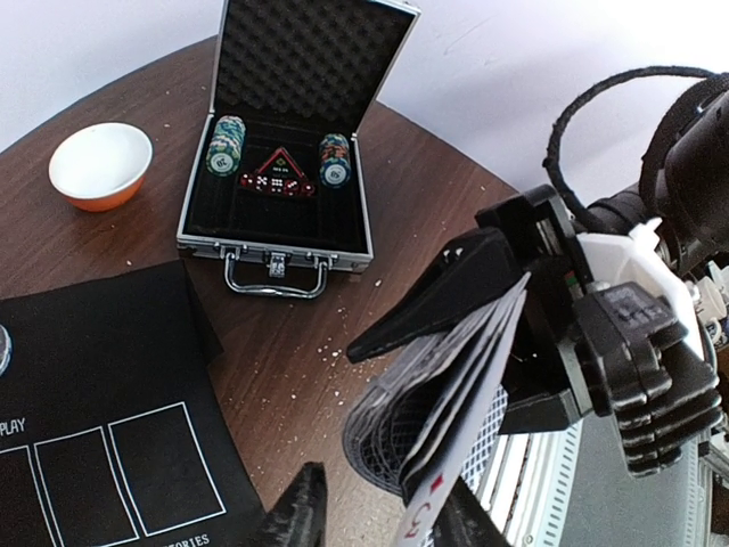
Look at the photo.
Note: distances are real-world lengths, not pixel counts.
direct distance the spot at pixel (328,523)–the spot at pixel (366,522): 3.4 centimeters
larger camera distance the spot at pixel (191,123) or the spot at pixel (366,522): the spot at pixel (191,123)
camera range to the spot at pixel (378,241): 47.0 centimeters
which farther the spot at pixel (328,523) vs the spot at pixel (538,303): the spot at pixel (328,523)
